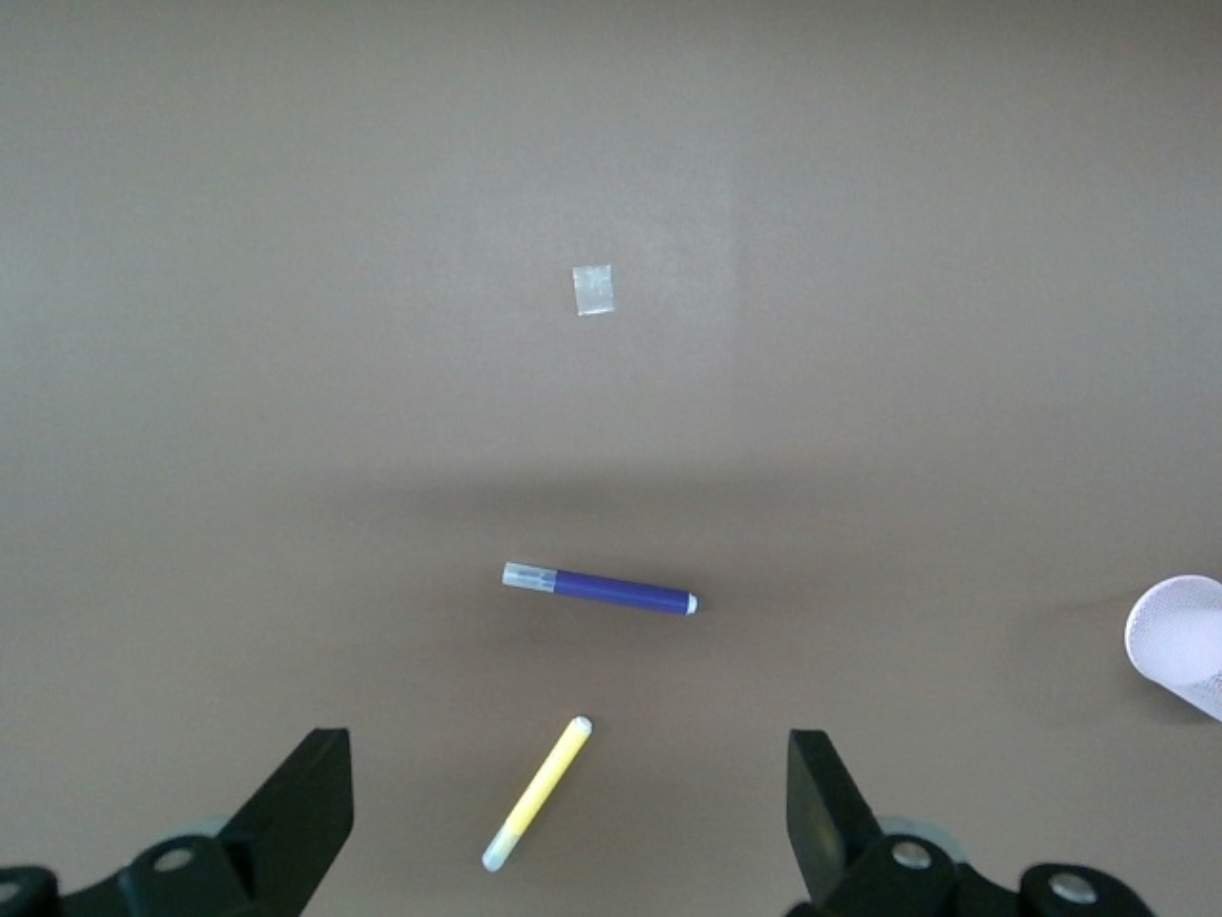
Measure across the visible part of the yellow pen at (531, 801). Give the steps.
Actual span ≈ 13.4 cm
Edge pixels: (487, 868), (586, 718)
Span in pixels = √((586 - 487)² + (868 - 718)²) = 180 px
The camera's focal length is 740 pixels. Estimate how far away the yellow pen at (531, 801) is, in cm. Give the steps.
Depth = focal length · actual span / span in pixels = 740 · 13.4 / 180 = 55.1 cm
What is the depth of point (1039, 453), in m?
0.500
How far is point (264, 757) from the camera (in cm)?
53.6
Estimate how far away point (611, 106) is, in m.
0.466
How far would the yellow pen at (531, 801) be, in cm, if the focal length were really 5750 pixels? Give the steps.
Depth = focal length · actual span / span in pixels = 5750 · 13.4 / 180 = 428.1 cm
